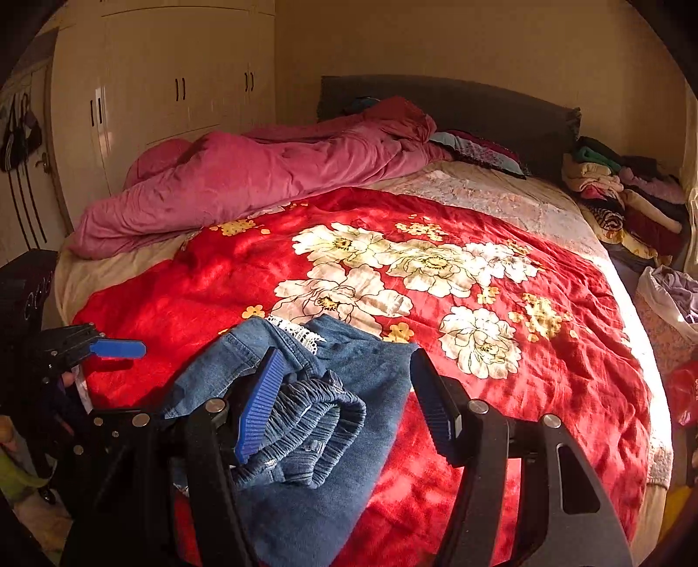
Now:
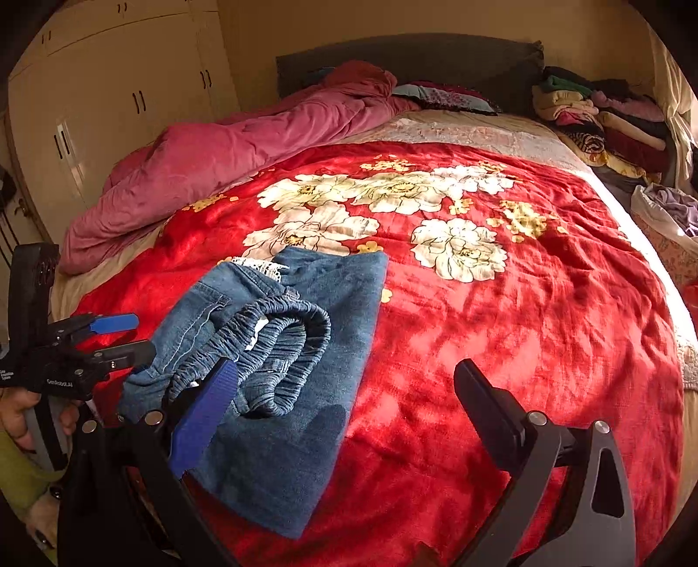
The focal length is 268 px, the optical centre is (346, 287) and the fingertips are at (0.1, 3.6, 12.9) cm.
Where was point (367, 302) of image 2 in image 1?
[398, 395]
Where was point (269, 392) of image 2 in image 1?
[309, 472]
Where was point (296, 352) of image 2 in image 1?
[330, 432]
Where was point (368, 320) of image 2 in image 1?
[398, 412]
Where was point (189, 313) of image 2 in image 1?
[223, 370]
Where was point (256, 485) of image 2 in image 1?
[286, 542]
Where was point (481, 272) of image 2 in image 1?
[497, 370]
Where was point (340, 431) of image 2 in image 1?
[363, 505]
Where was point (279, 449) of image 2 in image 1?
[310, 516]
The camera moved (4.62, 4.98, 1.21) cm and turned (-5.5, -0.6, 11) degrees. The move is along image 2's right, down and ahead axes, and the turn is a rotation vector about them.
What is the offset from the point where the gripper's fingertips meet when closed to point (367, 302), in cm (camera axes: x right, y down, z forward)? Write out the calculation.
Match in image 1: (398, 395)
Lens distortion: too large to triangulate
Depth by eye ≈ 21.2 cm
Right of the camera = (x - centre x) · depth / focal length = (367 - 346) · 21.2 / 268 = 1.7 cm
Down from the camera = (y - centre y) · depth / focal length = (302 - 287) · 21.2 / 268 = 1.2 cm
Offset = (right, down, depth) - fingertips = (1.7, 1.2, 21.2) - (0.1, 3.6, 12.9) = (1.6, -2.4, 8.3) cm
Would the fingertips close on that exact spot? no
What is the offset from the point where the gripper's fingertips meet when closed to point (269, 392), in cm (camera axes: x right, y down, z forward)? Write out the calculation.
Match in image 1: (309, 472)
Lens distortion: too large to triangulate
Depth by eye ≈ 14.9 cm
Right of the camera ≈ -4.6 cm
Down from the camera ≈ 6.4 cm
Offset = (right, down, depth) - fingertips = (-4.6, 6.4, 14.9) - (0.1, 3.6, 12.9) = (-4.7, 2.8, 2.0) cm
Would the fingertips close on that exact spot? no
